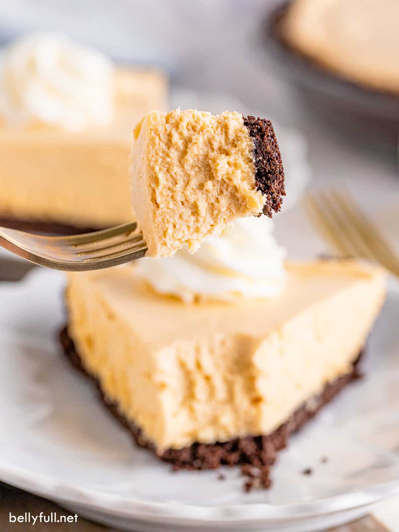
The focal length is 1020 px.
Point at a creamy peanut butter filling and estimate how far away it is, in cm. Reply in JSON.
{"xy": [191, 177], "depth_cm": 27.2}
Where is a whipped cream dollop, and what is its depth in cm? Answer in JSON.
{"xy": [223, 265], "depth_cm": 34.8}
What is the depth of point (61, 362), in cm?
38.2
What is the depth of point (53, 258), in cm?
28.4
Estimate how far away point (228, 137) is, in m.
0.270
